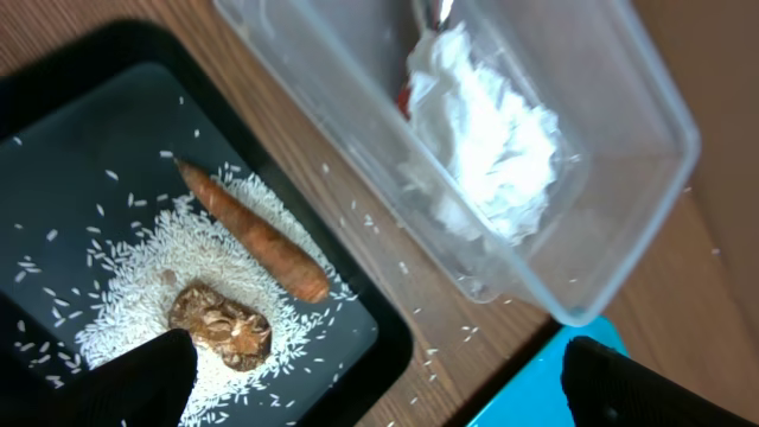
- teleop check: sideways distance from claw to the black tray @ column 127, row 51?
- 5.9 inches left
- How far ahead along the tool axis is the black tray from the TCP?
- about 6.9 inches
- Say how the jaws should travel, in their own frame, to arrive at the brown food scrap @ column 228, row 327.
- 3.7 inches left / 3.7 inches down / 4.4 inches forward
